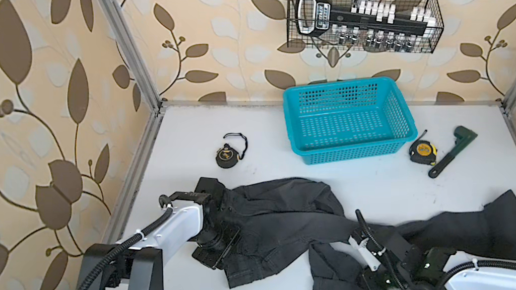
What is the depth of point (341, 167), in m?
1.07
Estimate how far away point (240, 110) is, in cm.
122.7
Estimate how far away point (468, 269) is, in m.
0.58
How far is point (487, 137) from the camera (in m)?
1.15
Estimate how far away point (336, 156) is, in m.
1.04
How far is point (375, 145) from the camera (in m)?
1.03
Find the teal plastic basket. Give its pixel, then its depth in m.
(349, 120), 1.192 m
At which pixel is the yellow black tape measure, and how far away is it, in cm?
(423, 151), 106.9 cm
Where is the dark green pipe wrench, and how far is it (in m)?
(464, 136), 1.125 m
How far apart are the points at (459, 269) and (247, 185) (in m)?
0.62
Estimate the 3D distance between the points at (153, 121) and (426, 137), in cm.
89.3
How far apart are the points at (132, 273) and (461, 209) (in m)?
0.81
